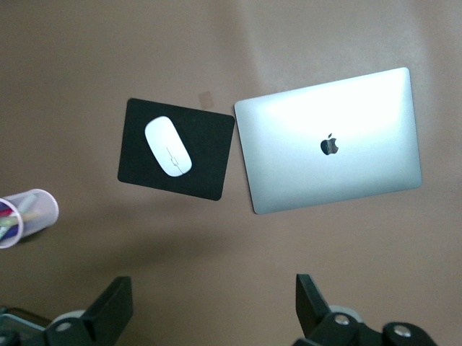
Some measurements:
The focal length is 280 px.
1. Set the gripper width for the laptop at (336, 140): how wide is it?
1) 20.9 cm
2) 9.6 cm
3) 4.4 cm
1)
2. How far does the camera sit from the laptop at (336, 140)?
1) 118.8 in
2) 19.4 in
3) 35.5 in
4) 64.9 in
2)
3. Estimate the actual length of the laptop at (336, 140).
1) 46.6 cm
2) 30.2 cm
2)
